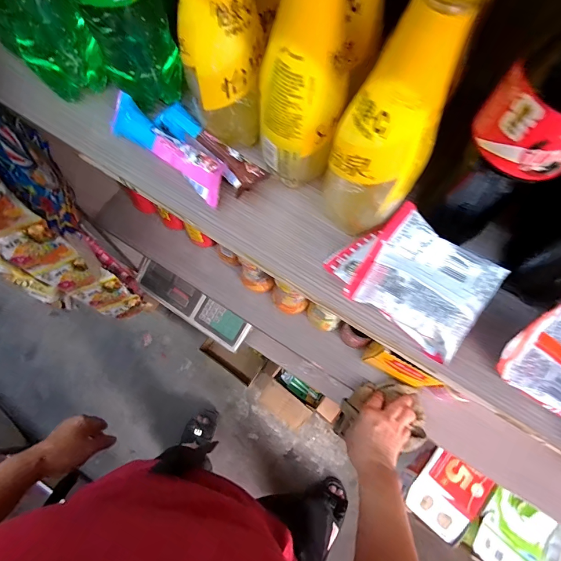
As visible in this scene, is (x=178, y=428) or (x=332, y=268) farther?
(x=178, y=428)

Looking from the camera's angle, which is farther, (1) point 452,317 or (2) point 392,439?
(2) point 392,439

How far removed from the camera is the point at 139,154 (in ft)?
1.17

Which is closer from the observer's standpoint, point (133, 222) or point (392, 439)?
point (392, 439)

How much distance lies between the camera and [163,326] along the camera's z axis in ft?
4.18

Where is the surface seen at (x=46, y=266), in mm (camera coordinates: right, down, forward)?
(-377, -23, 566)

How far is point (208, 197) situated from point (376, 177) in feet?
0.50

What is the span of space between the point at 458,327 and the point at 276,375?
920 mm

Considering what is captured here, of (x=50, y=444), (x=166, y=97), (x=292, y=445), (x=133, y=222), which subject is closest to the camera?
(x=166, y=97)

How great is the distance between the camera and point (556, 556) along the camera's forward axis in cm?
61.6

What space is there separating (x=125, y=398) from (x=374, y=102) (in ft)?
4.31

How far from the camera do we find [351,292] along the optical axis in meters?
0.28

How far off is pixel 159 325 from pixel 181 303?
43.3 cm

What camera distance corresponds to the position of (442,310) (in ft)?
0.87

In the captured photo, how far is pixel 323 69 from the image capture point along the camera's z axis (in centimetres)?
22.1

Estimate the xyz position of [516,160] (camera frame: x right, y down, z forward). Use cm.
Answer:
(13.7, -7.0, 20.5)

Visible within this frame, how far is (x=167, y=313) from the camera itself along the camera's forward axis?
1258 mm

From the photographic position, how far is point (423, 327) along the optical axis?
26.7 centimetres

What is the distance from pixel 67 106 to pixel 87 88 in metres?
0.03

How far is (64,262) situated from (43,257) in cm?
4.6

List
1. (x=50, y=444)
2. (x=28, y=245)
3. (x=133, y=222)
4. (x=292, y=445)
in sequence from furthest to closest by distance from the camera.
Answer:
(x=292, y=445) → (x=133, y=222) → (x=28, y=245) → (x=50, y=444)

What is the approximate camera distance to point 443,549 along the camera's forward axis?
1069 millimetres

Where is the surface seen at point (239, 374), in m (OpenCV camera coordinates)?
(-0.129, 0.297, 1.110)
